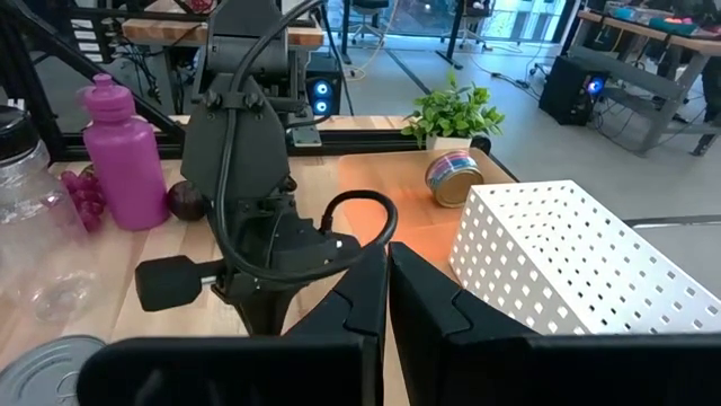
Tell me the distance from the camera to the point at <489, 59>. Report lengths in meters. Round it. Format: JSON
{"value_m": 4.6}
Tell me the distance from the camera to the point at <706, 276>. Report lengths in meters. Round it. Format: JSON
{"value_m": 1.7}
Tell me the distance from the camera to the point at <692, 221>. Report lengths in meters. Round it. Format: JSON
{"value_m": 2.1}
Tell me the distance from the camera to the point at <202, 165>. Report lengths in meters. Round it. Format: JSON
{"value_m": 0.2}
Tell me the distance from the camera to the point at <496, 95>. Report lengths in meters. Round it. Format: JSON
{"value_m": 3.6}
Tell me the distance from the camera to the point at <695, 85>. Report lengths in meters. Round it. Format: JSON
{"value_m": 2.7}
